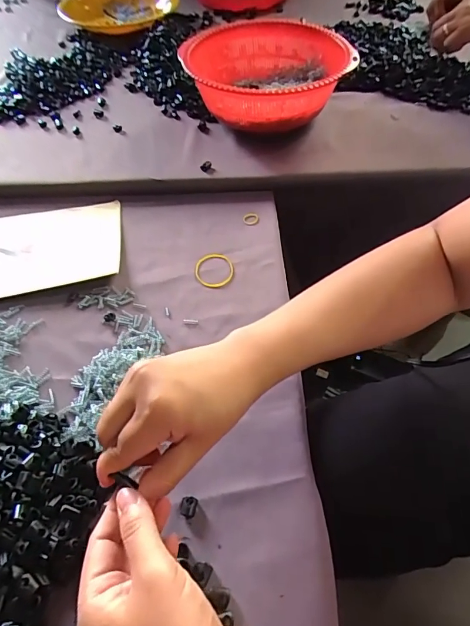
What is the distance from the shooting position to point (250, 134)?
1.989 feet

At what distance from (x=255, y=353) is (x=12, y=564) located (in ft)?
0.750

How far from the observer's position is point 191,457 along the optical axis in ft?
0.870

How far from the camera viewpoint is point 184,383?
25.7 centimetres

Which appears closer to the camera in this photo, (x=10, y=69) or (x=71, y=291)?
(x=71, y=291)

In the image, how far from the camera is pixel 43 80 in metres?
0.668

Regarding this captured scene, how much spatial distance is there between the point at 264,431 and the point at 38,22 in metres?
0.968

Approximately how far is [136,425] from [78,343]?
20.3cm

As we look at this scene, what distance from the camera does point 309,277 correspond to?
0.658 metres

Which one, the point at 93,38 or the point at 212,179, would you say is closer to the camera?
the point at 212,179

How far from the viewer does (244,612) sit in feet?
0.939

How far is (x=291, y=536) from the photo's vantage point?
0.317 meters

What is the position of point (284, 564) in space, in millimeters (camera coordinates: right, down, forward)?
(37, 187, 306)

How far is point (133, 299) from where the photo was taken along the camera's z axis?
452mm

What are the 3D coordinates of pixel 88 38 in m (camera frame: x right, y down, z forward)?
(-0.281, -0.527, 0.792)

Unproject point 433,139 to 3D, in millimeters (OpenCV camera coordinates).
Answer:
(290, -253, 601)

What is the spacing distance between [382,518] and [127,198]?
1.574 ft

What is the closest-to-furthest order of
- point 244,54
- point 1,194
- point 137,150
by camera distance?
point 1,194 < point 137,150 < point 244,54

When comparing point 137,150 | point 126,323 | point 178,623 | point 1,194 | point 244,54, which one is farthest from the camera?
point 244,54

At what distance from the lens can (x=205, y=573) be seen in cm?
29.7

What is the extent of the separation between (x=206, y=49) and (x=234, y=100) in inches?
7.03

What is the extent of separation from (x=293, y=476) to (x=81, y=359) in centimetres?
22.9

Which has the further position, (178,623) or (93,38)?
(93,38)
